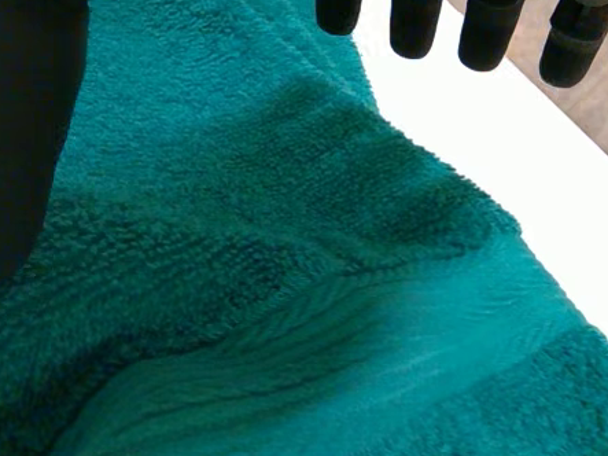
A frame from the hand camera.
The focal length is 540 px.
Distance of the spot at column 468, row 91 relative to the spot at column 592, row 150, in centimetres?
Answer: 22 centimetres
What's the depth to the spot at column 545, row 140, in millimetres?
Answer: 507 millimetres
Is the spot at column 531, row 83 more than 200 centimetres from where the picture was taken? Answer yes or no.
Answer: No
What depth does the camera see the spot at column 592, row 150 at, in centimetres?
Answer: 60 centimetres
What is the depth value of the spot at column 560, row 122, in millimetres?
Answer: 601 millimetres
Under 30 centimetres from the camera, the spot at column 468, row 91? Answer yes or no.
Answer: No
